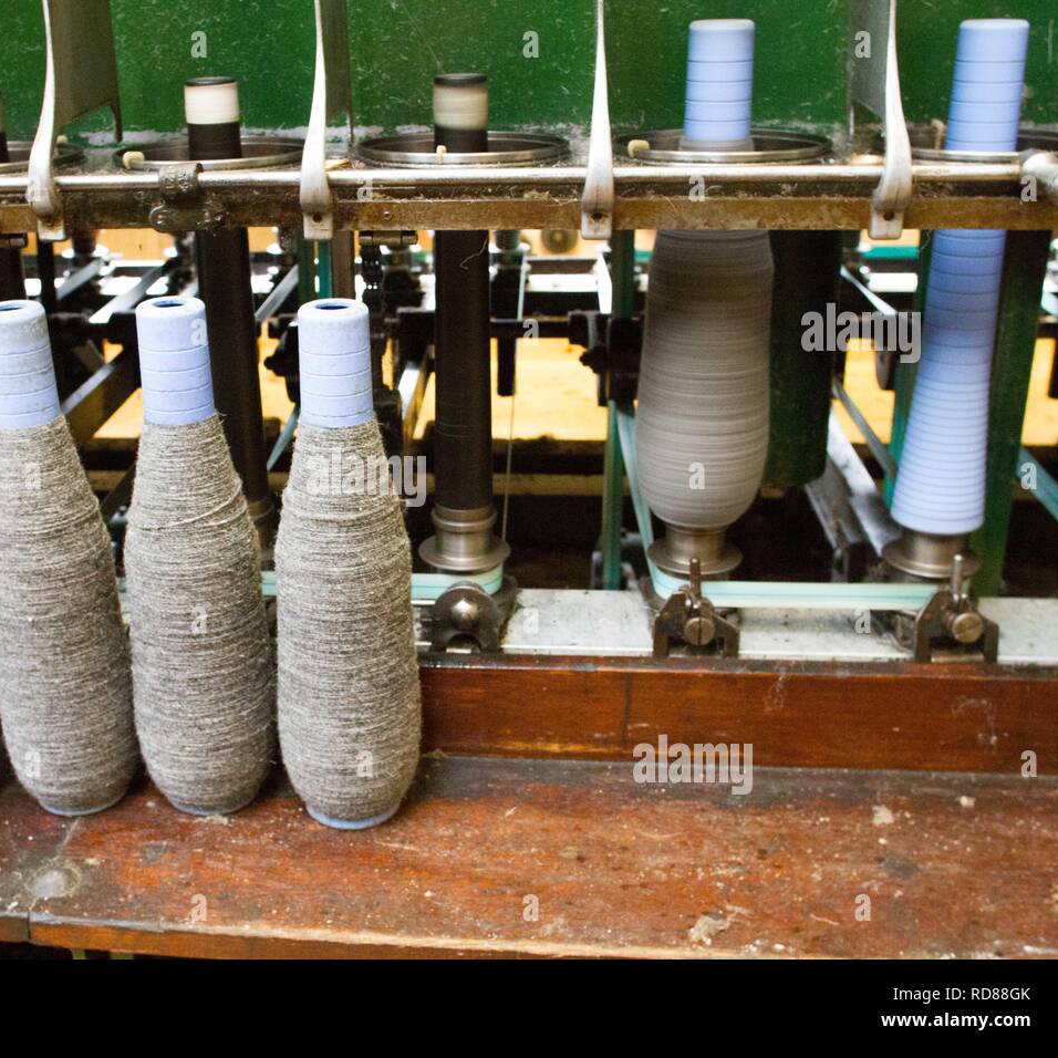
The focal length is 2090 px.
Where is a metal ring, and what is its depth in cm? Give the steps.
Pixel: (487, 157)
Edge pixels: (356, 152), (566, 148)
Span in the image = sqrt((566 - 356)^2 + (152 - 148)^2) = 210 px
Actual span: about 12.2 cm
Distance from the camera = focal length * actual span / span in the image = 2090 * 12.2 / 210 = 121.4 cm
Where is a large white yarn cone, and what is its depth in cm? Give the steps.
Pixel: (345, 592)
Edge pixels: (332, 302), (353, 825)
Span in the image = sqrt((353 - 332)^2 + (825 - 302)^2) = 523 px
Actual span: about 28.0 cm
Distance from the camera = focal length * actual span / span in the image = 2090 * 28.0 / 523 = 111.9 cm
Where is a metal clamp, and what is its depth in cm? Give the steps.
Pixel: (950, 622)
Edge pixels: (896, 635), (988, 618)
Span in the image = sqrt((988 - 896)^2 + (635 - 618)^2) = 94 px
Actual span: about 5.5 cm
Distance from the camera = focal length * actual span / span in the image = 2090 * 5.5 / 94 = 122.3 cm
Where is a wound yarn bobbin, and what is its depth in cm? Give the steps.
Pixel: (706, 334)
Edge pixels: (702, 568), (724, 19)
Span in the image = sqrt((724 - 702)^2 + (568 - 19)^2) = 549 px
Actual span: about 32.2 cm
Distance from the camera = focal length * actual span / span in the image = 2090 * 32.2 / 549 = 122.6 cm
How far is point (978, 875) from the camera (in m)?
1.138
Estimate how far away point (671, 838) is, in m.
1.176
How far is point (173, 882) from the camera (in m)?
1.148
